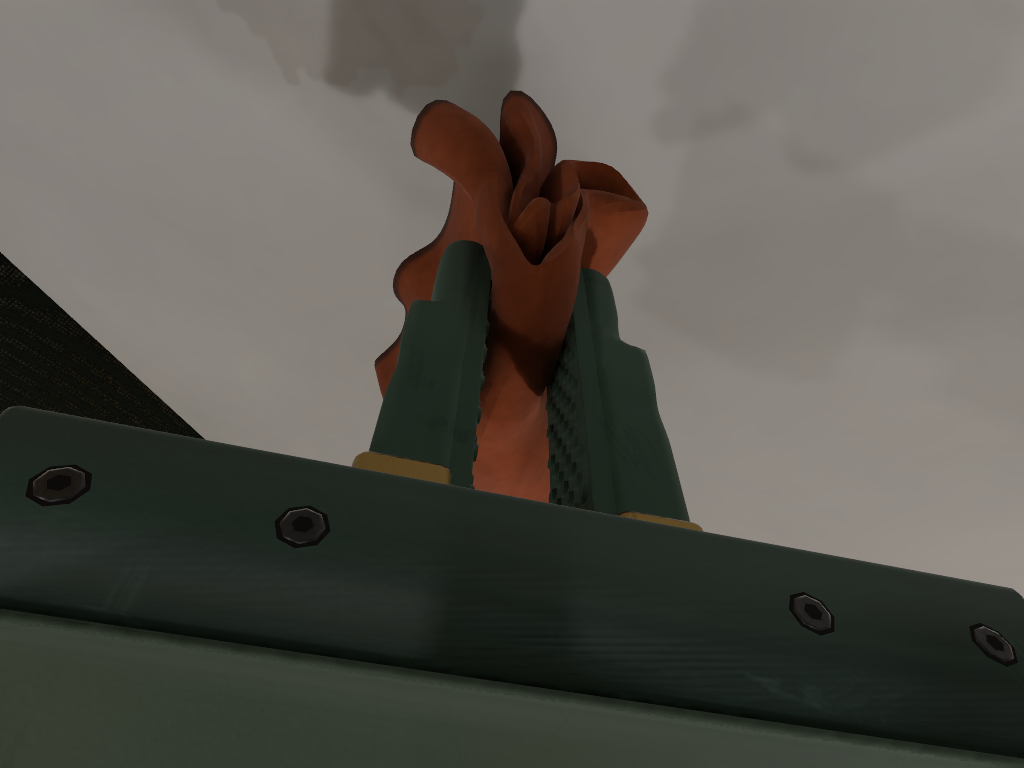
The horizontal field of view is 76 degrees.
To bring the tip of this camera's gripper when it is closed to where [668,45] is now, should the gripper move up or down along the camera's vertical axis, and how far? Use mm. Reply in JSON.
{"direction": "up", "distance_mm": 87}

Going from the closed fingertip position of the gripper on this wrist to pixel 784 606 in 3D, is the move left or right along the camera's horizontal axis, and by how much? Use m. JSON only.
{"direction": "right", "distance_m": 0.025}

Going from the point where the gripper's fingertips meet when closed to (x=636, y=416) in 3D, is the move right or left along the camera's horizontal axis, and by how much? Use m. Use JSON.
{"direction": "right", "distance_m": 0.018}

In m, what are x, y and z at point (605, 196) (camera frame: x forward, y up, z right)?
(0.145, 0.042, 0.021)

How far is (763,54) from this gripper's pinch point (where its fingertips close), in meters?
0.122

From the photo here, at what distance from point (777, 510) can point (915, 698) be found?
1.312 ft

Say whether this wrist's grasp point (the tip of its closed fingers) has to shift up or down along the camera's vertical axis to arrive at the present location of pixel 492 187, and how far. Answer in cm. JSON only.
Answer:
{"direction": "up", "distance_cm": 1.9}

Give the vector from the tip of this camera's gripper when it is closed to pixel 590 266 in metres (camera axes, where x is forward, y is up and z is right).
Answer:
(0.004, 0.007, 0.017)

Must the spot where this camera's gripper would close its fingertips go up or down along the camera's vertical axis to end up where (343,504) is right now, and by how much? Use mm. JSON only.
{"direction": "down", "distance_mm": 33}

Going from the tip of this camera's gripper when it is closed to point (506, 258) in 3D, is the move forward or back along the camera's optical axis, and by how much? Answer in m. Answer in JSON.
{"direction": "back", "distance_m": 0.032}

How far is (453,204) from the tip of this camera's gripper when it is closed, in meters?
0.032

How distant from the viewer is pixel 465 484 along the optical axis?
8.6 centimetres

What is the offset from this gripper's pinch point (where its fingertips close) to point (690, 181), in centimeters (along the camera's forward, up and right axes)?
(9.6, 5.6, 6.6)

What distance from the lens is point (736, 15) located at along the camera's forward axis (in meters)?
0.195

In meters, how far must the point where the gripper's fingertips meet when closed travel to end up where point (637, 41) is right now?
0.115

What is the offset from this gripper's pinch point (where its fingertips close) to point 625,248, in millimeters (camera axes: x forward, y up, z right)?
(5, 11, 25)

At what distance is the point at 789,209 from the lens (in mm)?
243

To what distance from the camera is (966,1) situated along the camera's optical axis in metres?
0.174

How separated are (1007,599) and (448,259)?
0.343 ft

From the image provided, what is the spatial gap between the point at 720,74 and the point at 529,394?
145 millimetres
